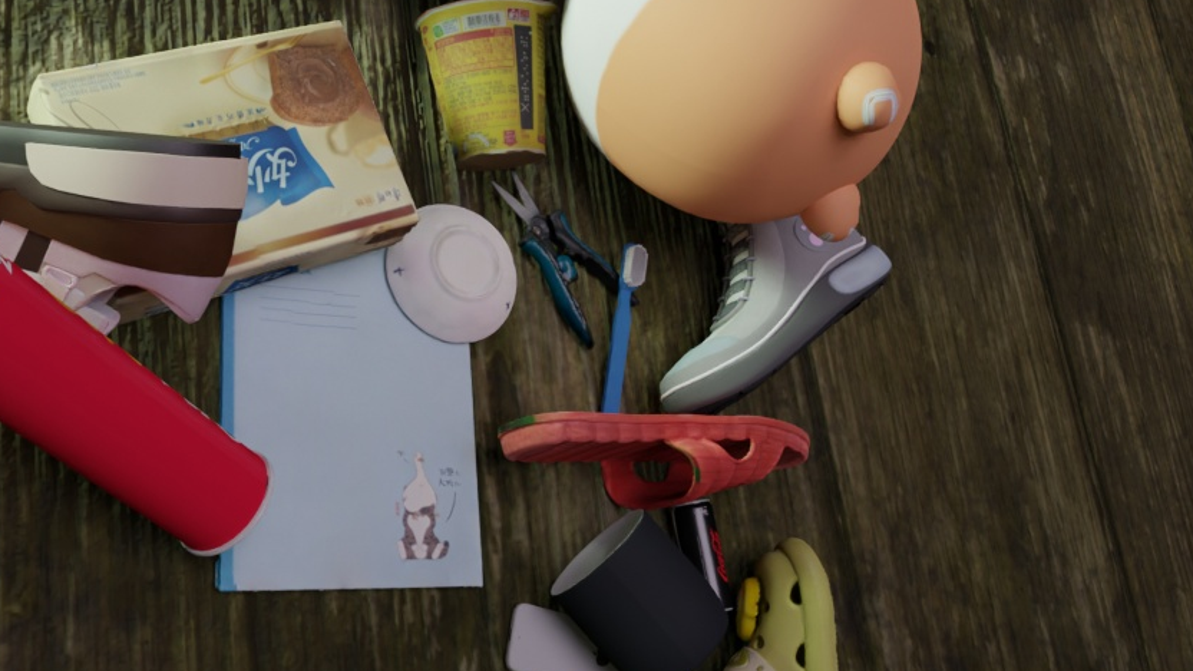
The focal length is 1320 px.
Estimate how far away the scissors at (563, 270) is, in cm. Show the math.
Edge pixels: (494, 182), (610, 297)
Physical size across the view: about 12.4 cm
Size in pixels = sqrt((610 - 494)^2 + (297 - 182)^2) = 163 px
Depth = focal length * physical size / size in pixels = 1320 * 12.4 / 163 = 100.4 cm
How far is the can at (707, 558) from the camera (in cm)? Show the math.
Edge pixels: (700, 500), (732, 613)
Physical size across the view: about 8.6 cm
Size in pixels = sqrt((732 - 700)^2 + (613 - 500)^2) = 117 px
Depth = focal length * physical size / size in pixels = 1320 * 8.6 / 117 = 97.0 cm
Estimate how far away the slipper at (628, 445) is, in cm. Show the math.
Edge pixels: (501, 450), (808, 458)
Physical size across the view: about 21.7 cm
Size in pixels = sqrt((808 - 501)^2 + (458 - 450)^2) = 307 px
Depth = focal length * physical size / size in pixels = 1320 * 21.7 / 307 = 93.3 cm
